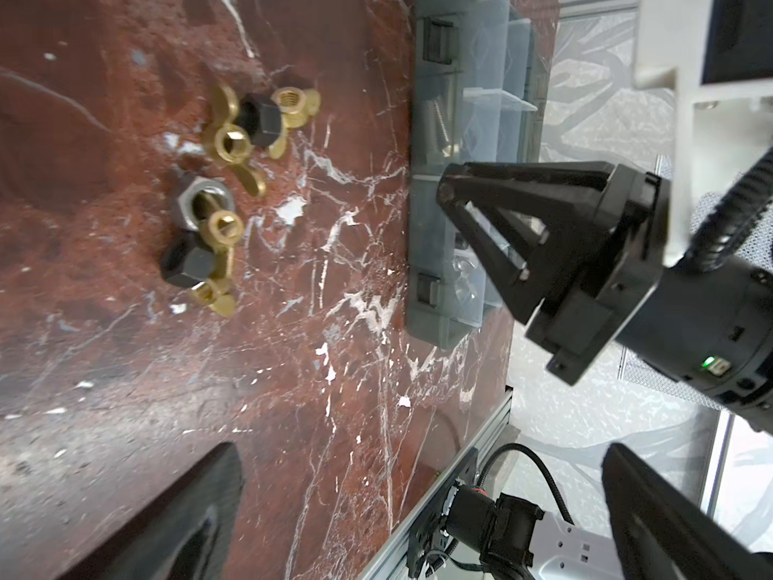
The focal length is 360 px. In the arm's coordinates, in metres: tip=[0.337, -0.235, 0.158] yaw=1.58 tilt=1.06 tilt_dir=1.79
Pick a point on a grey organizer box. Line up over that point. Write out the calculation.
Grey organizer box: at (481, 74)
Where the gripper would land: (152, 332)
Gap right in the image ≈ 0.271 m
Gap up in the image ≈ 0.136 m
Image right, in the arm's axes = (cos(yaw), sin(yaw)) = (cos(1.58), sin(1.58)) = (-0.009, 1.000)
Image up, in the arm's axes = (-sin(yaw), cos(yaw)) = (-1.000, -0.009)
Move = gap right · image right + gap up · image up = 0.271 · (-0.009, 1.000) + 0.136 · (-1.000, -0.009) = (-0.138, 0.270) m
Target = tip + move = (0.337, -0.235) + (-0.138, 0.270) = (0.199, 0.035) m
Distance to move = √((-0.138)² + 0.270²) = 0.303 m
Lined up to begin with (within 0.02 m)? 0.303 ≥ 0.02, so no
